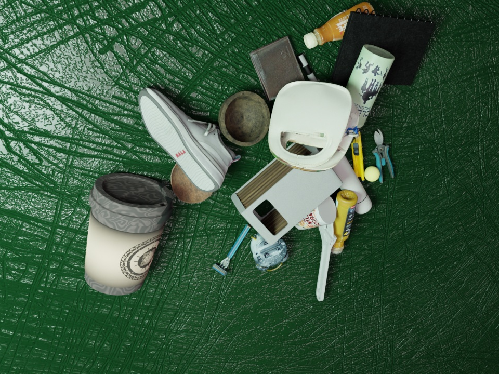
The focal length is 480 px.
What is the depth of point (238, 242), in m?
1.20
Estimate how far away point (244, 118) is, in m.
1.05
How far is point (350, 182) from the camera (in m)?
1.20
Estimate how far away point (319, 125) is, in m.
1.02
